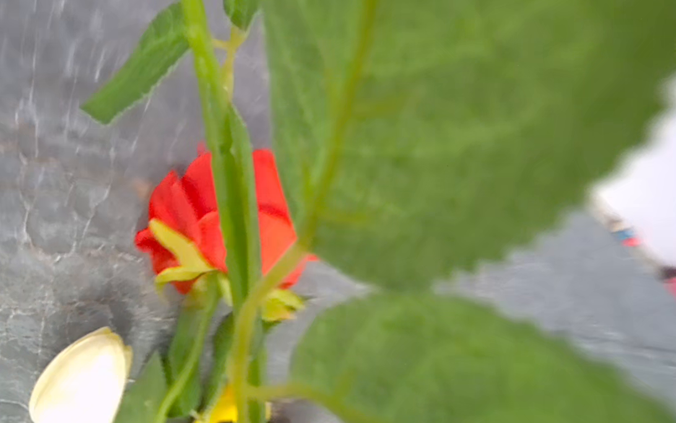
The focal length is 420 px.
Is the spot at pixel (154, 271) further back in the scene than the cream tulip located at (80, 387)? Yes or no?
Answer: yes
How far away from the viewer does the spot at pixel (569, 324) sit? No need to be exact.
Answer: About 392 millimetres.
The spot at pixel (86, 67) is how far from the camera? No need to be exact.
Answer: Its depth is about 182 millimetres.
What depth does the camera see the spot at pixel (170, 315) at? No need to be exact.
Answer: Roughly 198 millimetres from the viewpoint.
